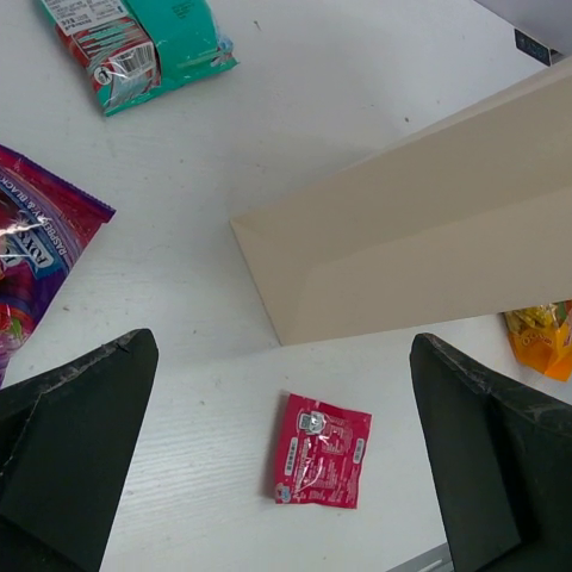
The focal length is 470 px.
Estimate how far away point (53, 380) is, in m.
0.10
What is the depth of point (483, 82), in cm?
65.4
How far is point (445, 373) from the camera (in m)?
0.11
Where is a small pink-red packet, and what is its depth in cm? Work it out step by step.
Location: (323, 437)
Edges: (312, 502), (329, 405)
Apparent span = √((329 − 312)² + (502 − 405)²) = 98 px
True span ≈ 8.4 cm
Depth = focal length × true span / apparent span = 470 × 8.4 / 98 = 40.3 cm
